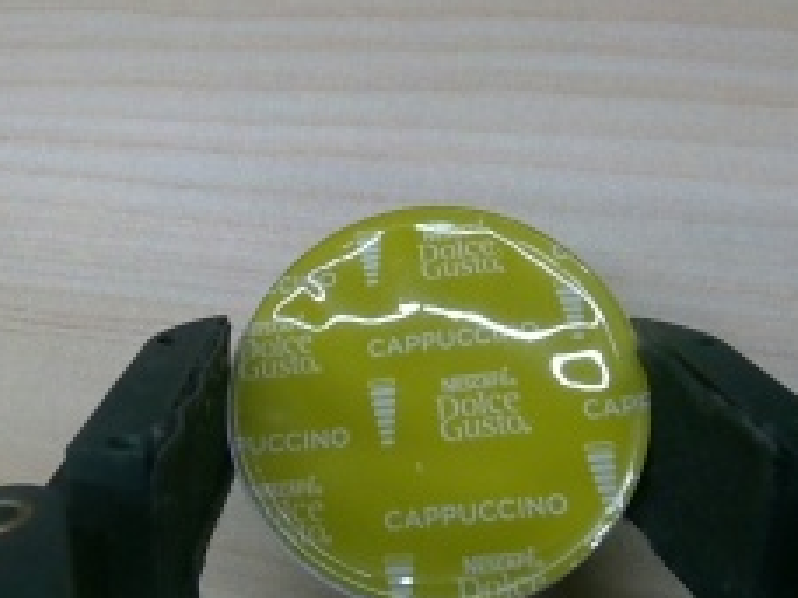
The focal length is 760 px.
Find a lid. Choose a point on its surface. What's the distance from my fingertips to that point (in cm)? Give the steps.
Where the fingertips would meet: at (419, 365), depth ≈ 11.2 cm
Lid: at (439, 382), depth ≈ 8.2 cm
Ahead = object depth - fingertip depth = 8.2 - 11.2 = -3.0 cm
Right of the fingertips ≈ 0.0 cm
Down from the fingertips ≈ 0.0 cm
Total distance = √(ahead² + right² + down²) = √((-3.0)² + 0.0² + 0.0²) = 3.0 cm
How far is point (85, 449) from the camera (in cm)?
6.5
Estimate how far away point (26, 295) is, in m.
0.15
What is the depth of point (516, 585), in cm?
7.8
